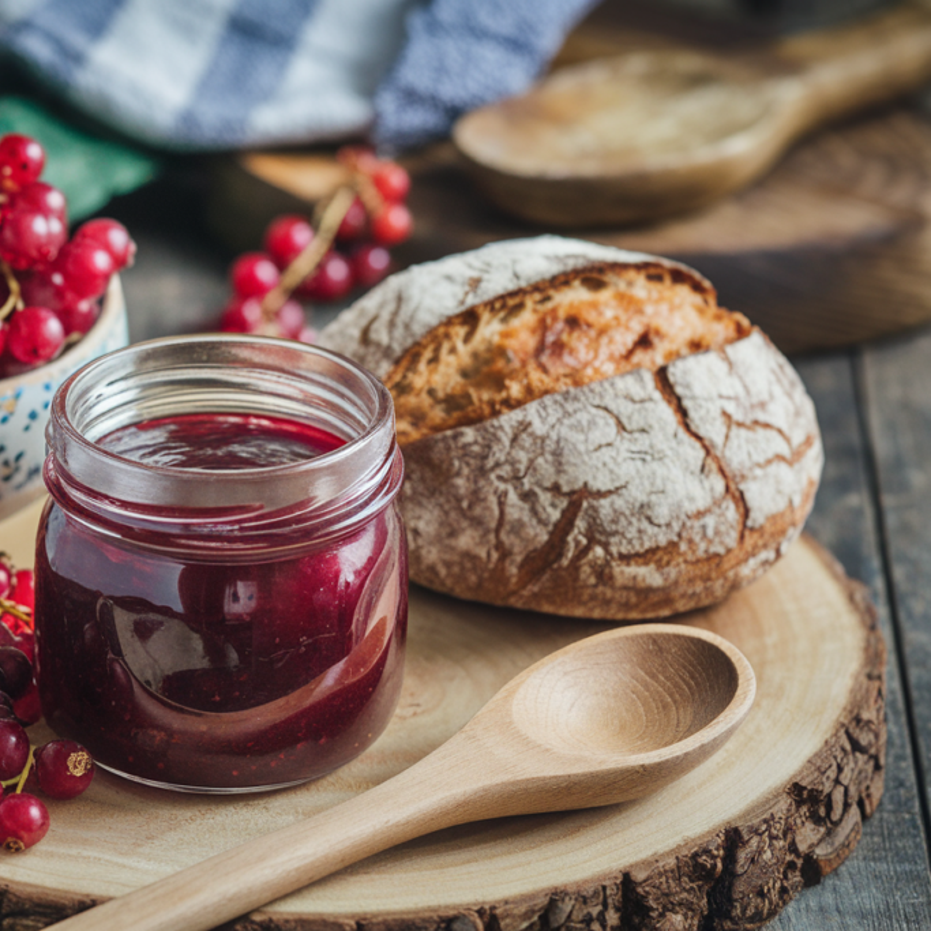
(1) Quick one: depth of the loaf of bread? Tell me briefly.
Solution: About 477 millimeters.
(2) How do the spot at pixel column 870, row 102 and the spot at pixel column 828, row 690 compare, which is closer to the camera? Answer in a sentence.
Solution: That would be the spot at pixel column 828, row 690.
(3) The glass jar at pixel column 220, row 562 and the spot at pixel column 243, row 213: which of them is farther from the lens? Answer in a sentence.
Solution: The spot at pixel column 243, row 213 is deeper.
(4) Estimate how far from the lens the spot at pixel column 475, row 356 is. Answer in a sentence.
Solution: It's about 496 millimeters away.
